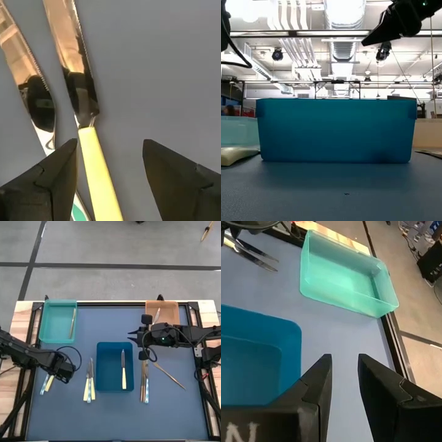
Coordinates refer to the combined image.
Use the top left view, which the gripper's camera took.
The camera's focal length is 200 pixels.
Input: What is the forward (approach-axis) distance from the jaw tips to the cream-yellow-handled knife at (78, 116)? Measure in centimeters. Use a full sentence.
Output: Counting only the direction the gripper points, the cream-yellow-handled knife at (78, 116) is ahead of the jaw tips by 1.0 centimeters.
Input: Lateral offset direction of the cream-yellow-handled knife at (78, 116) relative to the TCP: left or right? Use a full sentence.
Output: In this image, the cream-yellow-handled knife at (78, 116) sits on the gripper's left.
